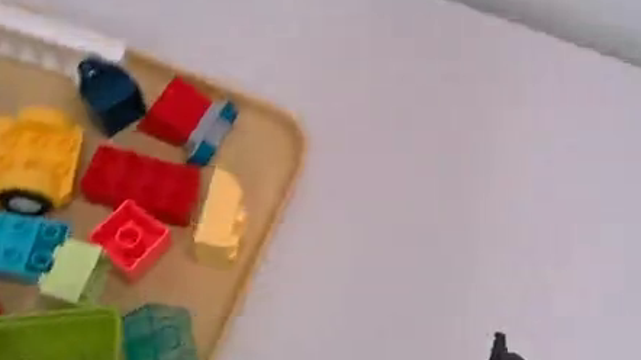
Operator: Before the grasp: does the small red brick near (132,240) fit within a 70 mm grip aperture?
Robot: yes
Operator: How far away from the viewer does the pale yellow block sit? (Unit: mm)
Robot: 316 mm
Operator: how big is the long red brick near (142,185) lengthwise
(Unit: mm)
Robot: 67 mm
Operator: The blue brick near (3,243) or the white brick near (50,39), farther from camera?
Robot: the white brick
